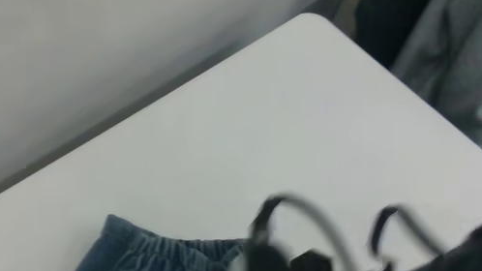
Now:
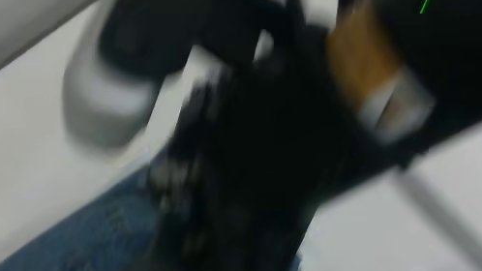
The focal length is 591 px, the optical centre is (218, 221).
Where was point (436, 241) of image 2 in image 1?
out of view
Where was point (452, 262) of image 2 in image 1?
out of view
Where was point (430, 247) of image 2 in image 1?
out of view
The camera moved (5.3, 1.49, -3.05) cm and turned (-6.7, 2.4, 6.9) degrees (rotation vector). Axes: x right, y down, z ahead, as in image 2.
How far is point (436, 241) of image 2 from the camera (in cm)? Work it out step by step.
Same point in image 1: out of view, so can't triangulate
Depth by eye ≈ 54.0 cm
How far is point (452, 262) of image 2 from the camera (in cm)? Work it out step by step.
Same point in image 1: out of view, so can't triangulate
Depth by eye ≈ 53.3 cm
